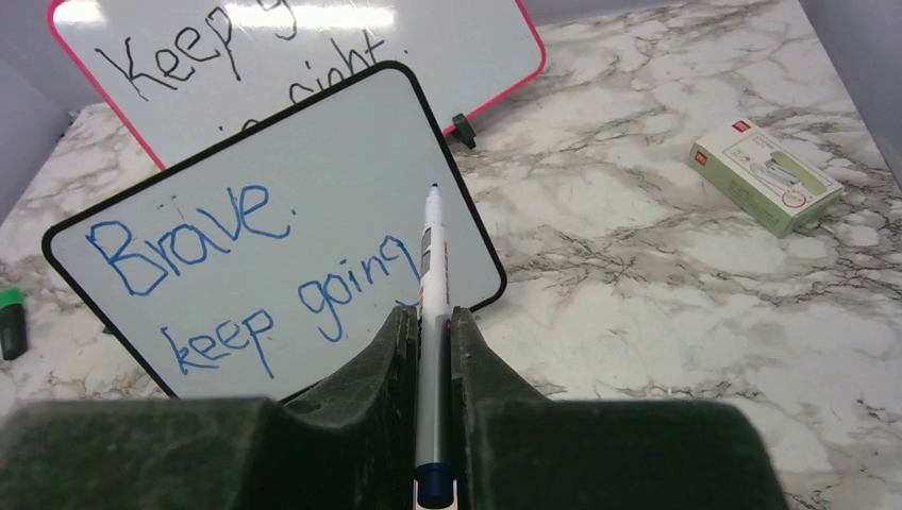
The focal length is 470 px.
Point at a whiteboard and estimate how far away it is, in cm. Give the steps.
Position in the image: (243, 265)
Opposite edges: (120, 339), (458, 170)
Size in pixels = √((458 − 120)² + (339 − 170)²) = 378 px
Real size ≈ 29.5 cm
Depth = focal length × real size / size in pixels = 470 × 29.5 / 378 = 36.7 cm
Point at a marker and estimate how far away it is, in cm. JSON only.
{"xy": [436, 318], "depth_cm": 13.0}
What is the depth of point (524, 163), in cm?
50.7
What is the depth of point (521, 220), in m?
0.469
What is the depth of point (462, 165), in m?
0.526
